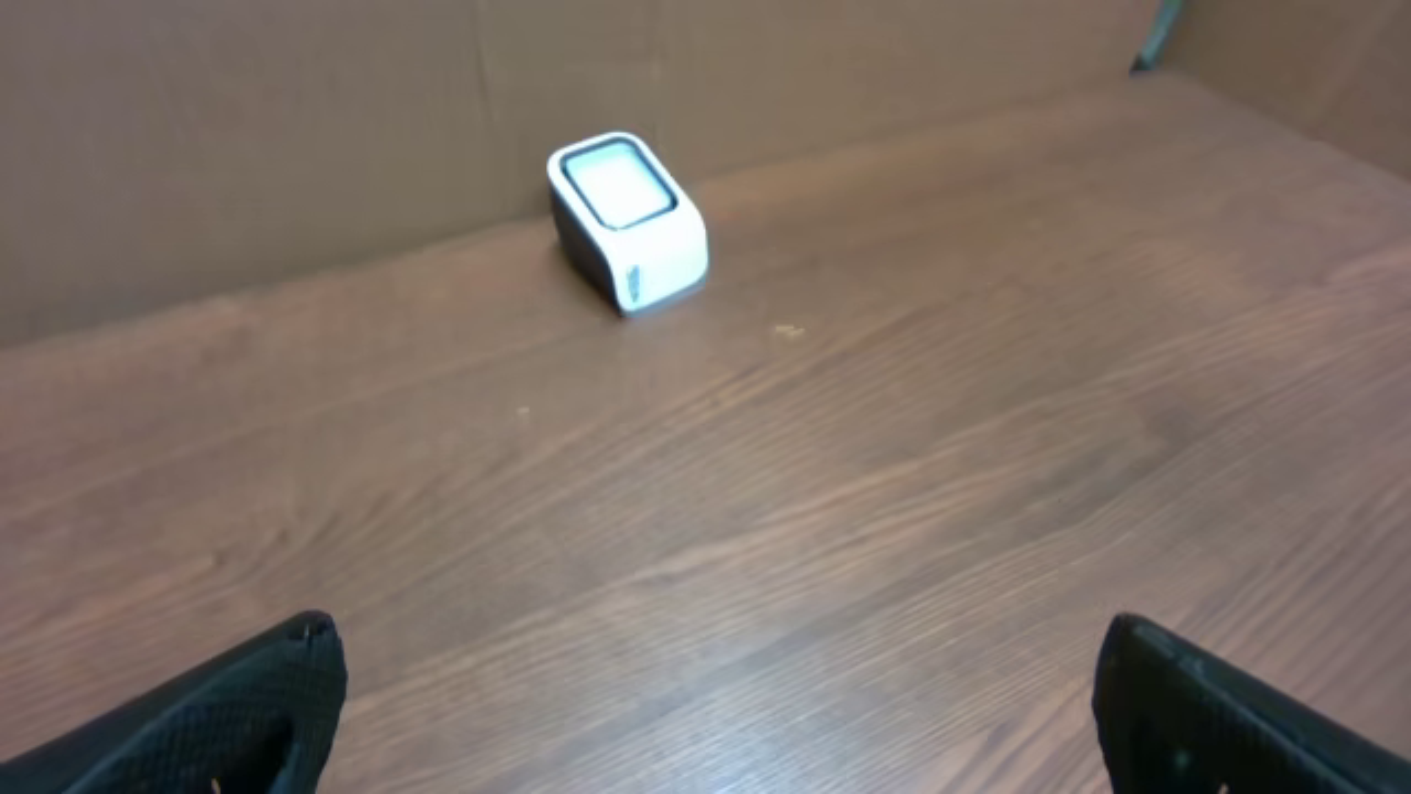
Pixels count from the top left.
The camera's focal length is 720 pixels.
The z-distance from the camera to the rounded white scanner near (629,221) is 54.8 cm.
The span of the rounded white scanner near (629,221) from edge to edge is 11.0 cm.
